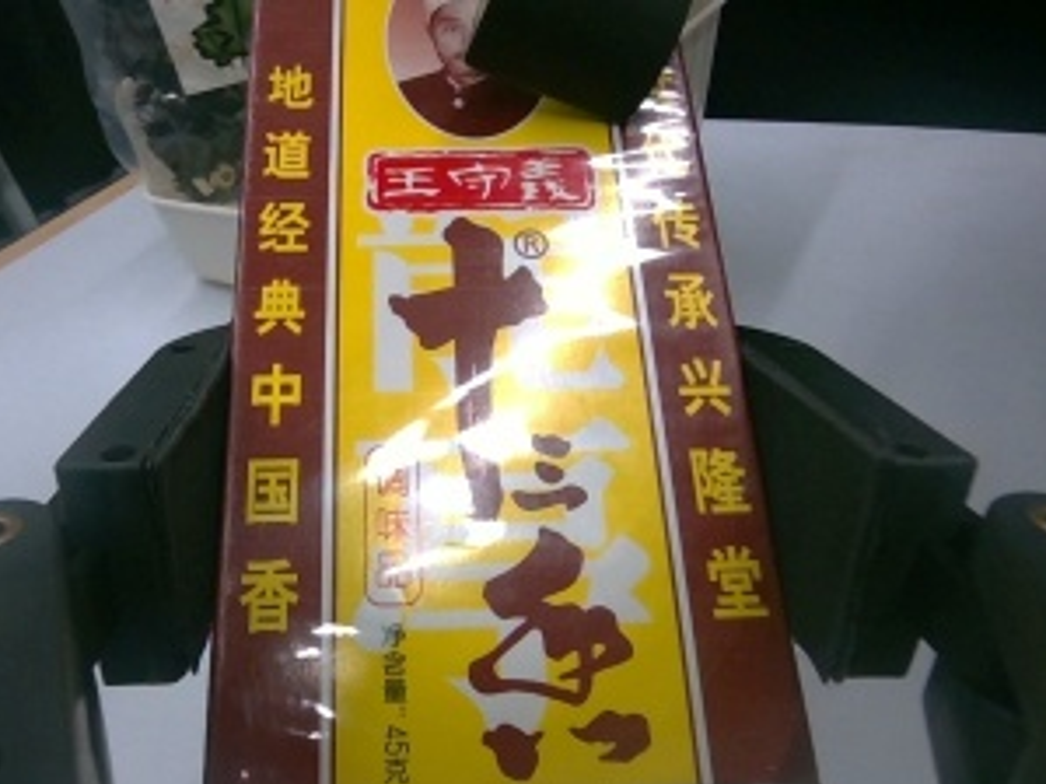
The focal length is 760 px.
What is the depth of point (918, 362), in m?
0.254
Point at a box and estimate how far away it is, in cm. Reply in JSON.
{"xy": [502, 631], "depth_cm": 7.0}
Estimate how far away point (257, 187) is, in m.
0.086
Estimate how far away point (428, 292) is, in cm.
8.2
